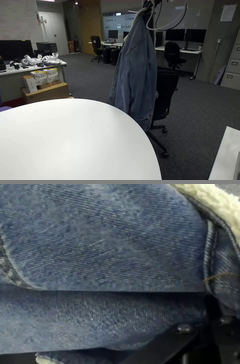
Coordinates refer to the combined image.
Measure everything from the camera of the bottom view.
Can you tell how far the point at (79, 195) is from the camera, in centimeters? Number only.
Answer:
13.9
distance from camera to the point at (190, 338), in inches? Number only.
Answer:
4.5
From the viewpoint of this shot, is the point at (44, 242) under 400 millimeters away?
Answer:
yes
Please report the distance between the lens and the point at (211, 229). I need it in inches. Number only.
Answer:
4.8
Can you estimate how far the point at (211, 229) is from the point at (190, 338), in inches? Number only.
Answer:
1.8
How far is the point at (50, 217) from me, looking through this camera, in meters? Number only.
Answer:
0.146
